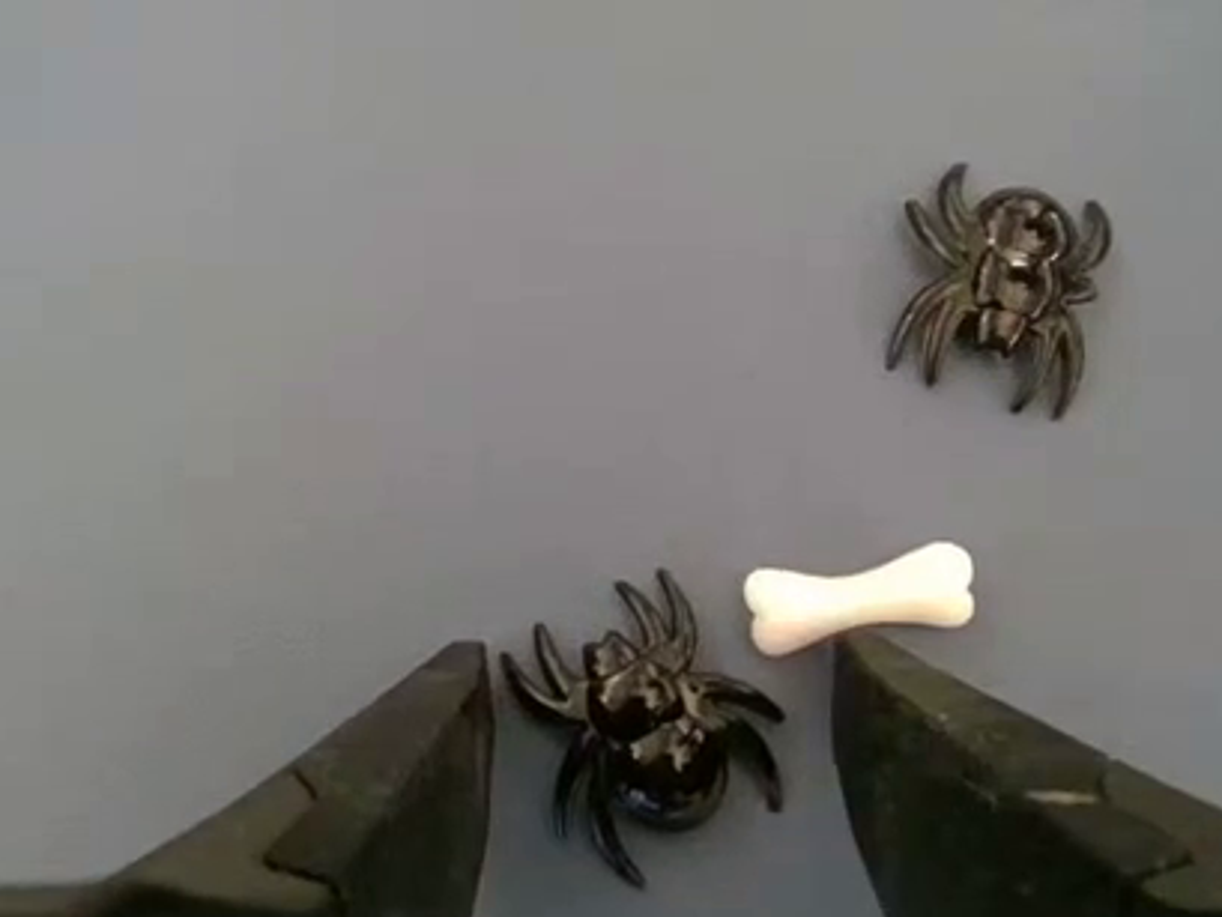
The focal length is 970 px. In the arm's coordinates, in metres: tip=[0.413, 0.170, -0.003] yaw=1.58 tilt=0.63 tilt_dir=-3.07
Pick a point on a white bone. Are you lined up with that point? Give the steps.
White bone: at (858, 598)
Going straight down, the gripper lands at: (660, 701)
Gap right in the picture ≈ 0.022 m
Gap up in the picture ≈ 0.011 m
Picture right, in the arm's axes = (cos(yaw), sin(yaw)) = (cos(1.58), sin(1.58)) = (-0.009, 1.000)
Picture up, in the arm's axes = (-sin(yaw), cos(yaw)) = (-1.000, -0.009)
Move = gap right × picture right + gap up × picture up = 0.022 × (-0.009, 1.000) + 0.011 × (-1.000, -0.009) = (-0.011, 0.022) m
Goal = tip + move = (0.413, 0.170) + (-0.011, 0.022) = (0.402, 0.192) m
Distance to move = √((-0.011)² + 0.022²) = 0.025 m
Lined up (within 0.02 m)? 0.025 ≥ 0.02, so no
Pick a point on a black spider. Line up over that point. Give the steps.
Black spider: at (640, 727)
Going straight down, the gripper lands at: (660, 701)
Gap right in the picture ≈ -0.003 m
Gap up in the picture ≈ -0.003 m
Picture right, in the arm's axes = (cos(yaw), sin(yaw)) = (cos(1.58), sin(1.58)) = (-0.009, 1.000)
Picture up, in the arm's axes = (-sin(yaw), cos(yaw)) = (-1.000, -0.009)
Move = gap right × picture right + gap up × picture up = -0.003 × (-0.009, 1.000) + (-0.003) × (-1.000, -0.009) = (0.003, -0.003) m
Goal = tip + move = (0.413, 0.170) + (0.003, -0.003) = (0.416, 0.167) m
Distance to move = √(0.003² + (-0.003)²) = 0.004 m
Lined up before the move (within 0.02 m)? 0.004 < 0.02, so yes
